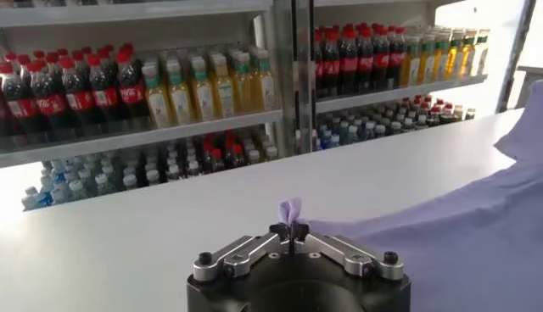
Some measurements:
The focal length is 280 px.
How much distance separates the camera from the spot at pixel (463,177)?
15.7 inches

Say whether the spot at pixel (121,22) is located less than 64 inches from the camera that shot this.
Yes

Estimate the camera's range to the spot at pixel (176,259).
11.5 inches

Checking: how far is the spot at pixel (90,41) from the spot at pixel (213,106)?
22.1 inches

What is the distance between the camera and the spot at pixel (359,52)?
41.3 inches

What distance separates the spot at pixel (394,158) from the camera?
18.1 inches

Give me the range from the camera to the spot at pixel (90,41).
40.8 inches

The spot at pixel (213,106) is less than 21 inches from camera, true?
No

